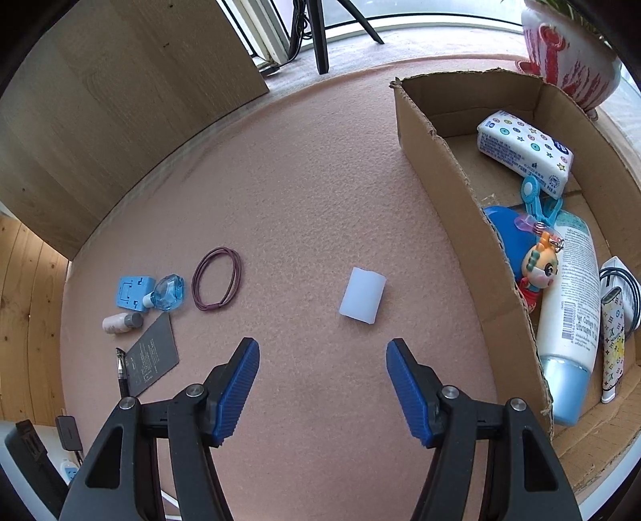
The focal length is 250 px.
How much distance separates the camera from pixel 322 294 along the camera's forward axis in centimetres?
15.9

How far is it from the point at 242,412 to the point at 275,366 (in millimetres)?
45

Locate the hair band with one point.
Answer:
[217, 279]

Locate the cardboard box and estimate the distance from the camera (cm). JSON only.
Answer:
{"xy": [453, 180], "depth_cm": 10.1}

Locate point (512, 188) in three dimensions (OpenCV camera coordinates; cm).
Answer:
(14.1, -6.7, 13.5)

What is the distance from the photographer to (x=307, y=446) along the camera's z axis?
0.132 m

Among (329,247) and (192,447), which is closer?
(192,447)

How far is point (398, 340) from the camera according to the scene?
0.346ft

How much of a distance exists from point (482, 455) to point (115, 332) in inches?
13.66

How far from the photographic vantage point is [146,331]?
7.72 inches

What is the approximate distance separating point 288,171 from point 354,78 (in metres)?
0.164

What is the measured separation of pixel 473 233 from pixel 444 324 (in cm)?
5.9

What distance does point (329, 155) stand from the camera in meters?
0.194

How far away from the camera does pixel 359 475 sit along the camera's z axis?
117 mm

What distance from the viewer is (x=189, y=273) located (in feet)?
0.652

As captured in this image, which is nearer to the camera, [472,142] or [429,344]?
[429,344]

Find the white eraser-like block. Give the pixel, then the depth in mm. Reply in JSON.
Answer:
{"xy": [363, 295], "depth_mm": 141}

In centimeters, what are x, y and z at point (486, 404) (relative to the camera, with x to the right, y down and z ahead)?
(5.9, 4.5, 6.6)

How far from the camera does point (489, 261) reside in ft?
0.296

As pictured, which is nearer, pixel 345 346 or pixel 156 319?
pixel 345 346
